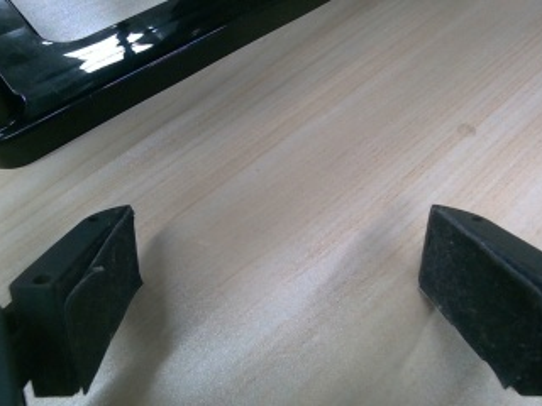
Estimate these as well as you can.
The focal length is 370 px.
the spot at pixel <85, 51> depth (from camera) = 12.4 cm
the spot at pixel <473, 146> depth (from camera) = 13.1 cm
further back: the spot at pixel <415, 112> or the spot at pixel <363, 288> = the spot at pixel <415, 112>
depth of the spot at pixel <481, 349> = 7.3 cm
